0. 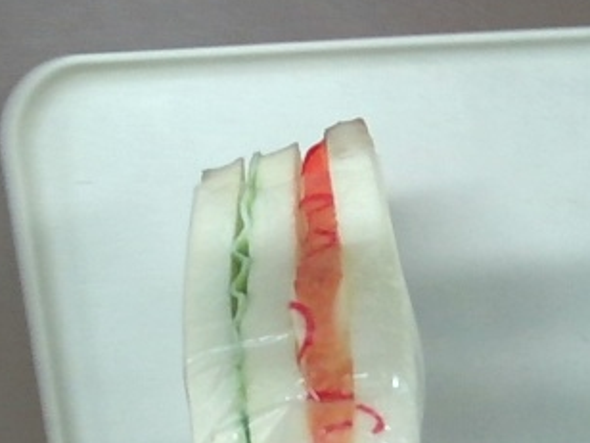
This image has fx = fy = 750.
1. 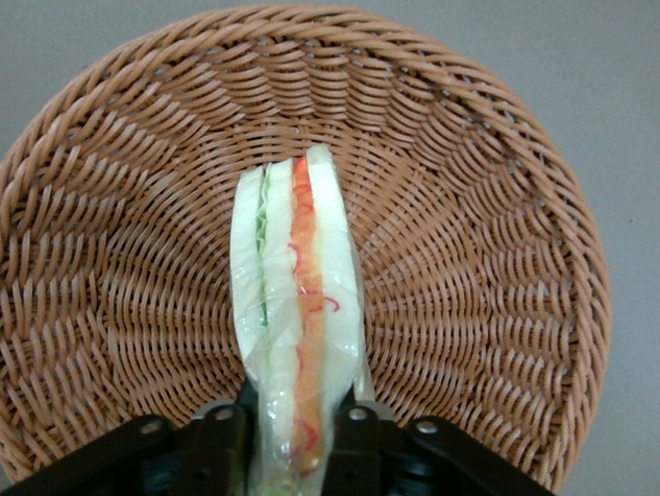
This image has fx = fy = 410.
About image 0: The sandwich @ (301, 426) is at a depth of 0.136 meters.
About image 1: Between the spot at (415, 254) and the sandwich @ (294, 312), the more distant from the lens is the spot at (415, 254).
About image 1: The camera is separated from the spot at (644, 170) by 0.233 meters.
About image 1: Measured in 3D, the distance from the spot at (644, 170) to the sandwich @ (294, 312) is 0.227 meters.
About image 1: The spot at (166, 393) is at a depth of 0.227 meters.
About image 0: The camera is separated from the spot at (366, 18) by 0.307 meters.
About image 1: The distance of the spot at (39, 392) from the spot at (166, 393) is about 0.059 meters.
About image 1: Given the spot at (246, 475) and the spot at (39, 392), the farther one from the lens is the spot at (39, 392).
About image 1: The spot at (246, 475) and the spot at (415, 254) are 0.140 meters apart.
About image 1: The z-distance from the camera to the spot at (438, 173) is 0.217 meters.
